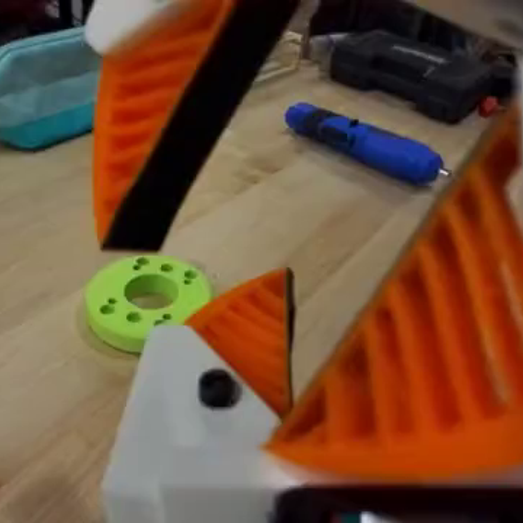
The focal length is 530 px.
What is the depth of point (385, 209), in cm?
57.4
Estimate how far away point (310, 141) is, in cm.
67.7
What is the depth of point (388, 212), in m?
0.568
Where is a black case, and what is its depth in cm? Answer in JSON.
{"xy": [439, 79], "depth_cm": 79.1}
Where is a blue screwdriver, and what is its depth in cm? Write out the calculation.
Location: (400, 157)
Endpoints: (360, 162), (373, 127)
Apparent size = sqrt((373 - 360)^2 + (162 - 127)^2) = 37 px
Physical size: about 4.5 cm
Distance = focal length * physical size / apparent size = 530 * 4.5 / 37 = 64.5 cm
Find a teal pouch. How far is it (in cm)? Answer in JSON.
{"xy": [32, 84], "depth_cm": 53.5}
